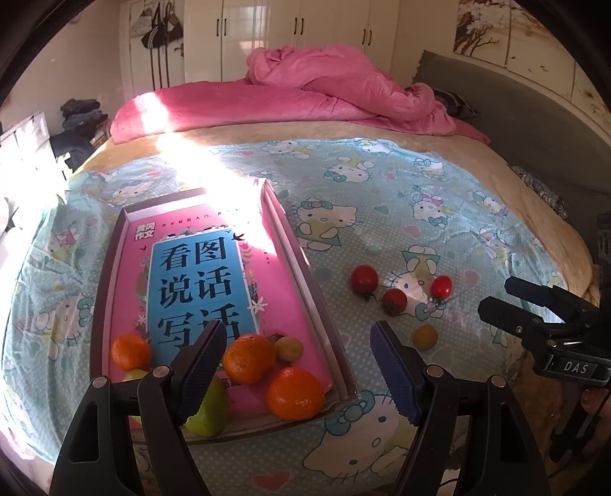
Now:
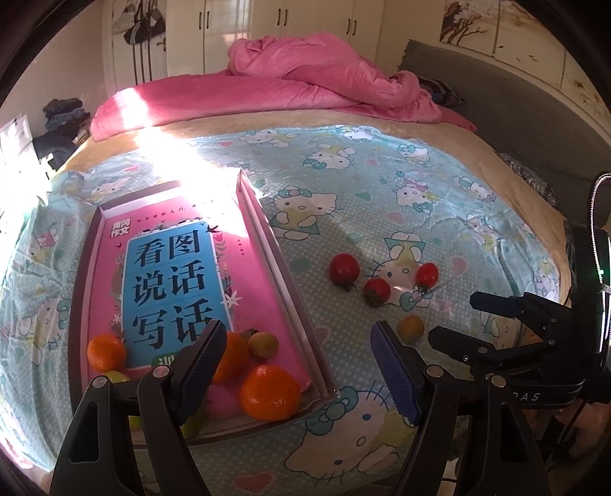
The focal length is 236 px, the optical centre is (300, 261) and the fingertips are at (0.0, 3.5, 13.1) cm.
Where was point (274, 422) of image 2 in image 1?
[295, 421]
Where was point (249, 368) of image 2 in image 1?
[275, 370]
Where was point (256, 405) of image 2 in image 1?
[282, 405]
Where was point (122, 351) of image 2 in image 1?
[147, 351]
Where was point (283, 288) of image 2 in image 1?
[307, 296]
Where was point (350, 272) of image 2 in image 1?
[370, 283]
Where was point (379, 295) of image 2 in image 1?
[396, 305]
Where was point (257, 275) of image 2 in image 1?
[283, 282]
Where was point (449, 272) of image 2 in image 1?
[462, 284]
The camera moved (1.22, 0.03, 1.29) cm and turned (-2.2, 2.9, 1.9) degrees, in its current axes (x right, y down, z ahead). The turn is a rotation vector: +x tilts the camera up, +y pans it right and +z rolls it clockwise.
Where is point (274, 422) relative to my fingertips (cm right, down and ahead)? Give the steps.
In image 1: (295, 421)
Lens distortion: too large to triangulate
Depth: about 13.2 cm
Right of the camera: about -1.8 cm
Down from the camera: about 10.9 cm
Offset = (right, down, depth) - fingertips = (-1.8, 10.9, 13.2) - (0.0, 3.5, 13.1) = (-1.8, 7.4, 0.1) cm
Is that point where the fingertips would close? no
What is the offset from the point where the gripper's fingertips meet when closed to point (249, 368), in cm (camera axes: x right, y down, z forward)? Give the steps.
In image 1: (275, 370)
Lens distortion: too large to triangulate
Depth: about 16.9 cm
Right of the camera: about -4.0 cm
Down from the camera: about 8.4 cm
Offset = (right, down, depth) - fingertips = (-4.0, 8.4, 16.9) - (0.0, 3.5, 13.1) = (-4.0, 4.9, 3.8) cm
Is that point where the fingertips would close? no
